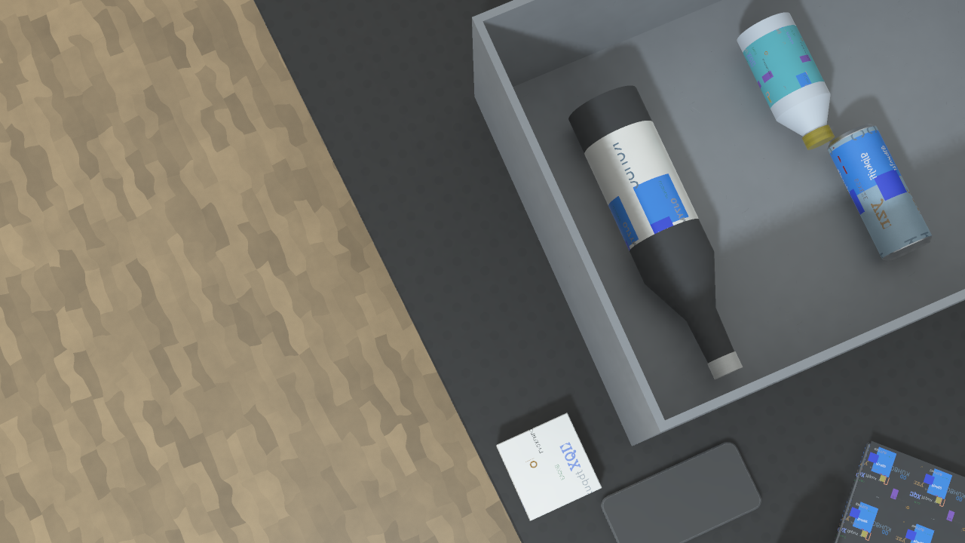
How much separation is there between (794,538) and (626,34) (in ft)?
1.781

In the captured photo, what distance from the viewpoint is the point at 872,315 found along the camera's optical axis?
131.3 cm

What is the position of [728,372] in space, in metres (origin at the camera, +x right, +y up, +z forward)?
(0.239, -0.098, 1.250)

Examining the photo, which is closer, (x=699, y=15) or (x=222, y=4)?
(x=699, y=15)

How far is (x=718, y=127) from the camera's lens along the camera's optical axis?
1.351m

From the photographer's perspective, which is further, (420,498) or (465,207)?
(420,498)

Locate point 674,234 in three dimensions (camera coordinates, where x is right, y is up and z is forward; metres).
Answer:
(0.187, 0.036, 1.252)

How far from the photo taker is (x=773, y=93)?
1312mm

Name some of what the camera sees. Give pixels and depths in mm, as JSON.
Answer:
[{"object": "phone", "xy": [684, 499], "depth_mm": 1274}, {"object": "bottle", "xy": [654, 215], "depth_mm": 1257}]

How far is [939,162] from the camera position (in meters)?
1.343

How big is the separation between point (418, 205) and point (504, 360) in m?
0.185

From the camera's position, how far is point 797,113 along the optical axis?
51.24 inches

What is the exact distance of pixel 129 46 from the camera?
2126mm

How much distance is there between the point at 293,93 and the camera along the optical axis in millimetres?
2110

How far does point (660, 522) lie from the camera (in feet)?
4.167

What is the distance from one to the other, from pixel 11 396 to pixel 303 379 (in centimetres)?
45.8

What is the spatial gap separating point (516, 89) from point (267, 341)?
828 mm
